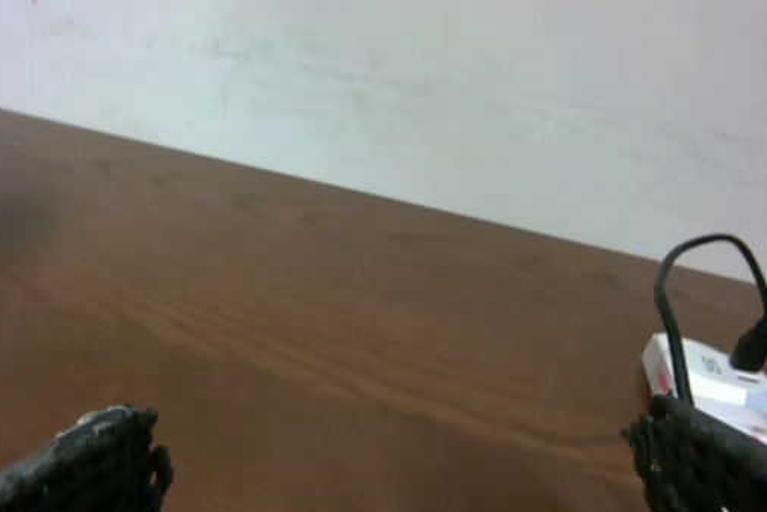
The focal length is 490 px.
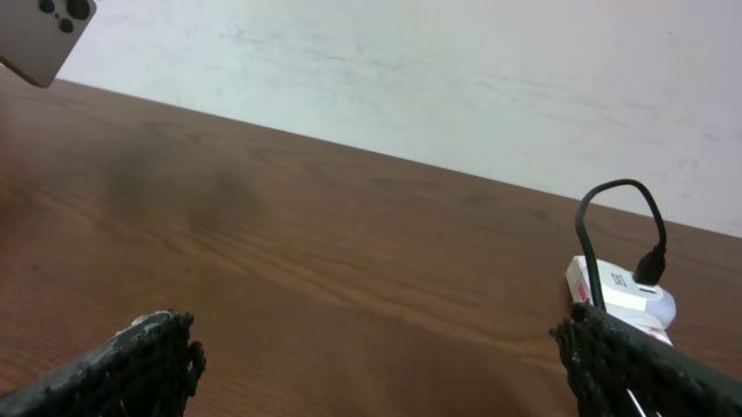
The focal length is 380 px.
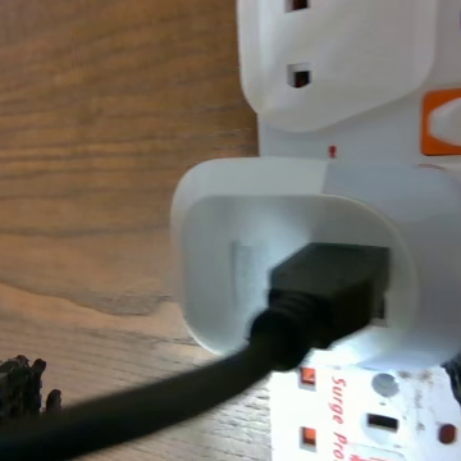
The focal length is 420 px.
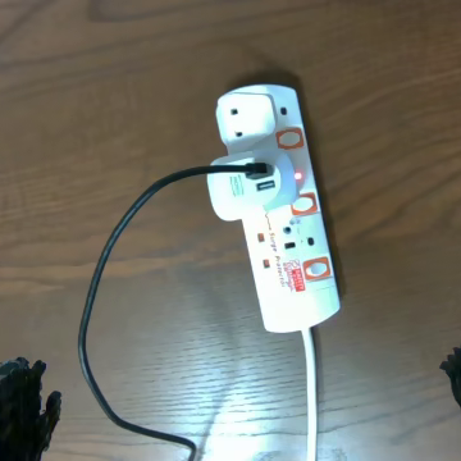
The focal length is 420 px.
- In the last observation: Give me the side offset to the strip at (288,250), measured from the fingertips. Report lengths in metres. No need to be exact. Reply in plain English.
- Maybe 0.05 m to the right.
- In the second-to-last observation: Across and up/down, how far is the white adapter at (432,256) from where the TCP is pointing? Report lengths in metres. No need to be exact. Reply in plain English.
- 0.04 m to the right and 0.03 m up.
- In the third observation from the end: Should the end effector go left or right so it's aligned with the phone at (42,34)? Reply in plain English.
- Left, no doubt.
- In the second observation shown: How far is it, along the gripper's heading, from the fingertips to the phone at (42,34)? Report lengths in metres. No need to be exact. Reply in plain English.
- The phone at (42,34): 0.20 m.
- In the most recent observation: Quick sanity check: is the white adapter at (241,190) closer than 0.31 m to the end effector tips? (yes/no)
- yes
